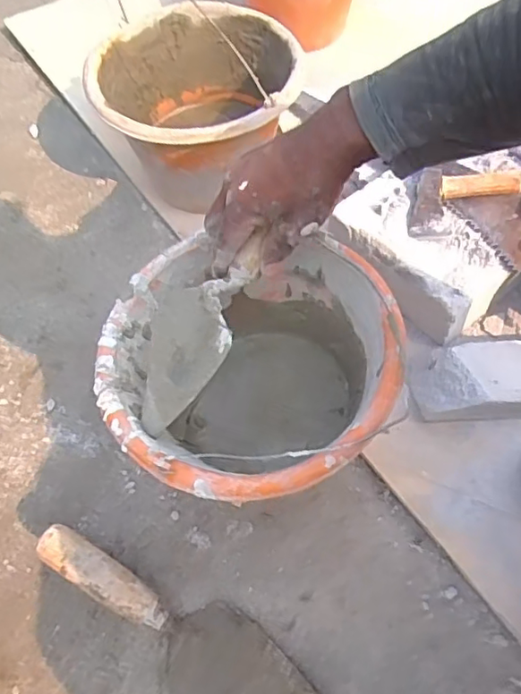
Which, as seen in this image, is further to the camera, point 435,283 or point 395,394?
point 435,283

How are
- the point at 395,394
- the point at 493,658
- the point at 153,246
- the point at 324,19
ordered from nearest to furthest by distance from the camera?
1. the point at 395,394
2. the point at 493,658
3. the point at 153,246
4. the point at 324,19

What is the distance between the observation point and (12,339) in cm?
72.3

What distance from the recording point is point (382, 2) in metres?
1.036

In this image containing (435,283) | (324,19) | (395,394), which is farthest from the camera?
(324,19)

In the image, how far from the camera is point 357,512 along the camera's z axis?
57.3 centimetres

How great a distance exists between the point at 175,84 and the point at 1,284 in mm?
364

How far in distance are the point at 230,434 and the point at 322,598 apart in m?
0.179

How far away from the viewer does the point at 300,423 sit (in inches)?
23.31

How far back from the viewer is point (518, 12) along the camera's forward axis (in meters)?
0.319

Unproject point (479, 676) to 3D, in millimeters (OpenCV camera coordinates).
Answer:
(192, 288, 493)

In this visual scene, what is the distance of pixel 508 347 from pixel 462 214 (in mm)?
168

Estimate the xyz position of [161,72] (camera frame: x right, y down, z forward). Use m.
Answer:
(-0.134, -0.374, 0.793)

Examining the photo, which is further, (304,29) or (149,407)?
(304,29)

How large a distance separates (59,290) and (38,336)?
7.5 cm

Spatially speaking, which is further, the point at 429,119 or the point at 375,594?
the point at 375,594

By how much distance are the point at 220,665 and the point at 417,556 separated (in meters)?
0.205

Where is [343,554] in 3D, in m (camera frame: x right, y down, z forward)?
(0.080, 0.200, 0.549)

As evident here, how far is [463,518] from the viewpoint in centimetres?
55.2

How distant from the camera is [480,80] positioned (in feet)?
1.114

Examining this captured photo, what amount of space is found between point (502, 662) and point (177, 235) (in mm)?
610

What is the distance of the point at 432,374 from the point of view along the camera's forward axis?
2.029 ft

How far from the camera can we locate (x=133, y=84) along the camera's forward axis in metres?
0.770
